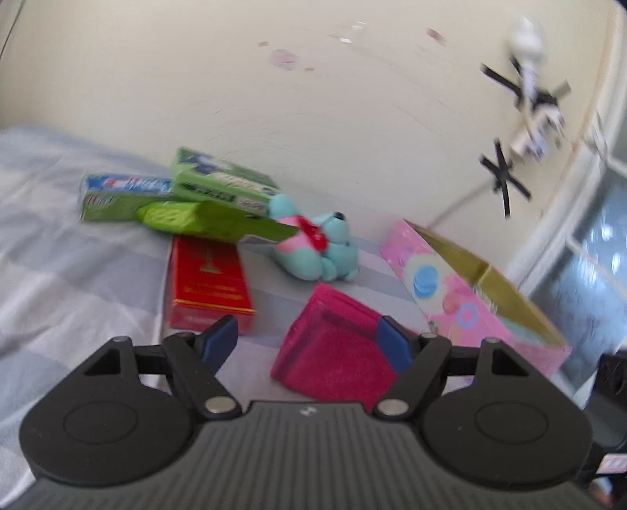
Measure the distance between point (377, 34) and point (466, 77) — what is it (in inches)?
7.18

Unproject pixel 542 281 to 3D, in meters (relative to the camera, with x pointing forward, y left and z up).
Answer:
(0.609, -0.651, -0.076)

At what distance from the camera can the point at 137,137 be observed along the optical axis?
0.359m

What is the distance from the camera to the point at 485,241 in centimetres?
60.5

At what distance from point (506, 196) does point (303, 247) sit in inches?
21.57

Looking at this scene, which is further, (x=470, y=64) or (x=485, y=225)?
(x=485, y=225)

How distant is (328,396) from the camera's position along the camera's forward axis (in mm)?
161

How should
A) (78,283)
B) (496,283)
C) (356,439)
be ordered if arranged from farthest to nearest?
(496,283), (78,283), (356,439)

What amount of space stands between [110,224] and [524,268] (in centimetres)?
87.9

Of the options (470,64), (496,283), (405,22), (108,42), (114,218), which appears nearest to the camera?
(114,218)

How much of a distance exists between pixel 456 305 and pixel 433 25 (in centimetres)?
43.4

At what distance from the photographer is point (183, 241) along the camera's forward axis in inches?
8.56

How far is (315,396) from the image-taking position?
0.166m

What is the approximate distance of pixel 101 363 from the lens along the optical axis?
0.072 meters

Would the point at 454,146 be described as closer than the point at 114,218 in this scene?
No

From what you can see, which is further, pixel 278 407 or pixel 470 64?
pixel 470 64

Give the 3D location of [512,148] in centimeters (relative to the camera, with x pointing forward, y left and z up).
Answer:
(46.6, -42.6, 21.8)

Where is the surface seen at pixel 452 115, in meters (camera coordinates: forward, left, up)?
(0.429, -0.258, 0.244)

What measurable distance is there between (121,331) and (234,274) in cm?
9.3

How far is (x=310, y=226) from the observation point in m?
0.280

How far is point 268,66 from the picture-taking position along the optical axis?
1.139ft

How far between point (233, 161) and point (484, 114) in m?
0.463

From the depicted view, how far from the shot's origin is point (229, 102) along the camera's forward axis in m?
0.366
